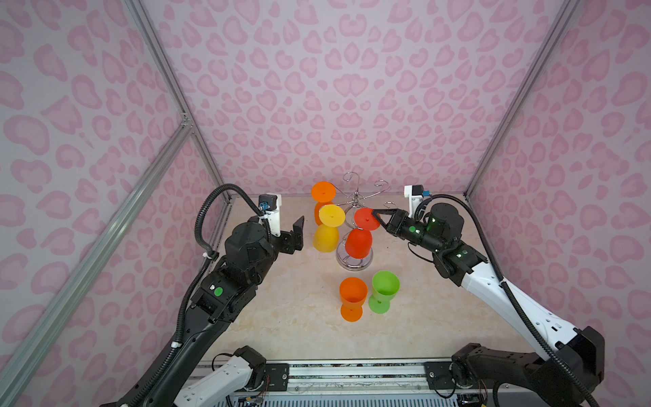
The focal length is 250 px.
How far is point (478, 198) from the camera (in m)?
1.213
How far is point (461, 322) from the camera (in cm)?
85.5
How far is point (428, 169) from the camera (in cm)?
115.6
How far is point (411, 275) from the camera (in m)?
0.958
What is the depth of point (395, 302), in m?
0.890
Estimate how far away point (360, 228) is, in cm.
67.9
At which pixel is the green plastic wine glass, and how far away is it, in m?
(386, 284), 0.824 m
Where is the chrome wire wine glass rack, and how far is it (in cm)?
(349, 203), 76.6 cm
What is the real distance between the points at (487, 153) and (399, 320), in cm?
78.5
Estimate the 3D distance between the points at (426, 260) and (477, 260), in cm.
12.0
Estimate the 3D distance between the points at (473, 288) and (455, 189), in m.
0.847
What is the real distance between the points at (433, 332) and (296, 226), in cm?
60.9
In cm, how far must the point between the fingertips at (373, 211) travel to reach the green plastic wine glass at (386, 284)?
26.4
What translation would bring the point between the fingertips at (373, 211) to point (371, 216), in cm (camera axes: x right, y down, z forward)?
-0.9, 1.4, -0.8
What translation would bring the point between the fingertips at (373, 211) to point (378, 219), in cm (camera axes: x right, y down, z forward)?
1.0, 2.2, -2.3
